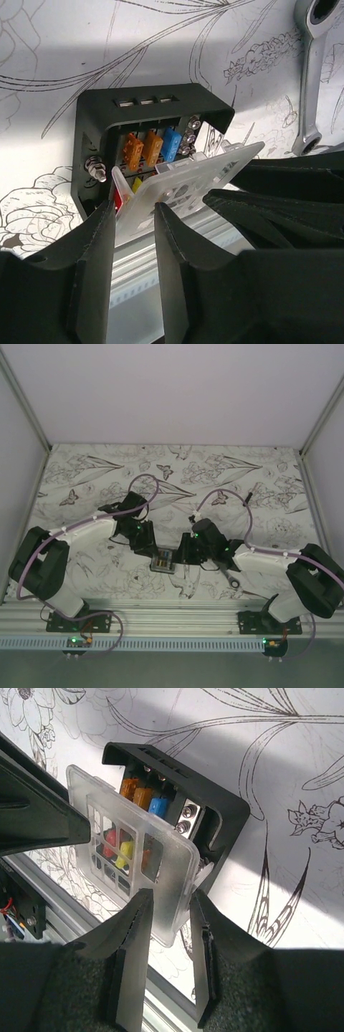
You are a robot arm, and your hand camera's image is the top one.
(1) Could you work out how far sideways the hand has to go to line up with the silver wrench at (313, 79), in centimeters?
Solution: Right 16.1 cm
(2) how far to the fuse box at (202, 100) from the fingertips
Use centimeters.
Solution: 7.5 cm
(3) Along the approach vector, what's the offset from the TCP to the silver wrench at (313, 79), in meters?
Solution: 0.138 m
